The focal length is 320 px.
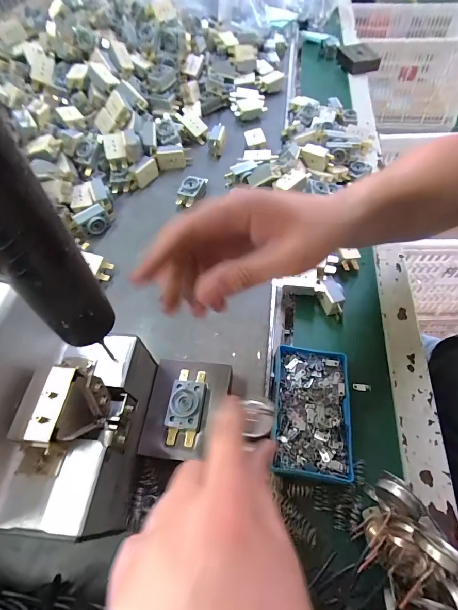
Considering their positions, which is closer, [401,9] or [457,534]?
[457,534]

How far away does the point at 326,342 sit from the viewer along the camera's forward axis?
0.39m

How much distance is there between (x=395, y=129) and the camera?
134.9cm

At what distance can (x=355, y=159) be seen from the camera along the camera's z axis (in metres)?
0.49

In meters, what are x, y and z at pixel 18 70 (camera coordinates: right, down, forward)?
(-0.308, -0.344, 0.473)

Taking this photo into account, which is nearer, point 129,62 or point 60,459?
point 60,459

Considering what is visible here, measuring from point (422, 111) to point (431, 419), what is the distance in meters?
1.48

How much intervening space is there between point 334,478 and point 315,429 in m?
0.04

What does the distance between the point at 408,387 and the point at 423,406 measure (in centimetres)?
2.1

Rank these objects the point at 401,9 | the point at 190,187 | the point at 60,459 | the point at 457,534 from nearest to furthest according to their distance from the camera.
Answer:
the point at 60,459 → the point at 457,534 → the point at 190,187 → the point at 401,9

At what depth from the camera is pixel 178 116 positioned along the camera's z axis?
0.50 meters

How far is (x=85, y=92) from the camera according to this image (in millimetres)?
481

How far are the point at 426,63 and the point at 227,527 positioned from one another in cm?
163.0

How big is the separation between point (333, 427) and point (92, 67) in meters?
0.56

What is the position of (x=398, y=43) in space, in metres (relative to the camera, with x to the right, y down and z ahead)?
(0.613, -0.948, 1.124)

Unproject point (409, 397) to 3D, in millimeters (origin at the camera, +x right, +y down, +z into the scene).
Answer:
(181, 93, 323)

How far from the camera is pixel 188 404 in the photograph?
267mm

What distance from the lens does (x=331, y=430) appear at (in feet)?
0.97

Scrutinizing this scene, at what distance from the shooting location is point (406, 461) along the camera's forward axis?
29.4 centimetres

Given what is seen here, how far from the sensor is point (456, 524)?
0.27 m

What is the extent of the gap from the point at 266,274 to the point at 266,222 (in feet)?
0.10

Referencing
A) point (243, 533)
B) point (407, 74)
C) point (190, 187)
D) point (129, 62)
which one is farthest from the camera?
point (407, 74)

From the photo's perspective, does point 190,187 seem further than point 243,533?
Yes
